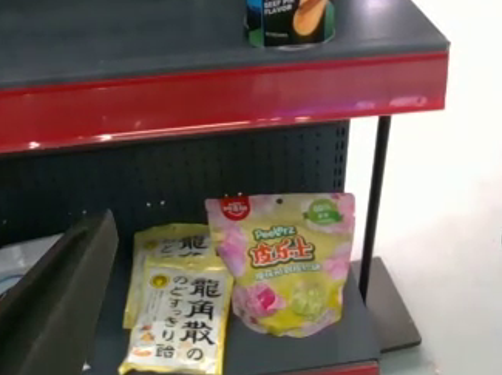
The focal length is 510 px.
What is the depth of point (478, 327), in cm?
138.4
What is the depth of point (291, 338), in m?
0.695
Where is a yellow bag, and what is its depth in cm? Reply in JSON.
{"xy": [186, 292], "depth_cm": 72.5}
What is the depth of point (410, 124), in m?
2.003
